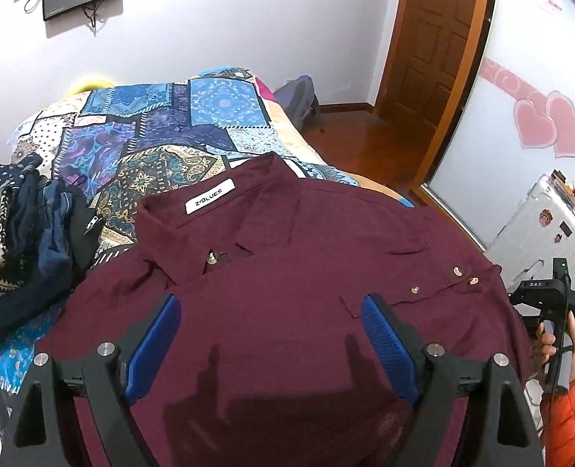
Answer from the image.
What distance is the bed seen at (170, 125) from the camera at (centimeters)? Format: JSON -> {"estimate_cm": 50.0}
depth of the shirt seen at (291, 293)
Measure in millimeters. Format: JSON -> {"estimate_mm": 209}
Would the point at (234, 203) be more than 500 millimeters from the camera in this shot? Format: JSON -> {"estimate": false}
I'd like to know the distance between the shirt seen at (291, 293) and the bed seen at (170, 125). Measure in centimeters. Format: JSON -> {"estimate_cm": 49.1}
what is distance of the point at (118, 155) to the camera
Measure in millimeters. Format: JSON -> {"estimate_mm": 344}
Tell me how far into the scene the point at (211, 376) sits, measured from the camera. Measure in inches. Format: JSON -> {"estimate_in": 6.3}
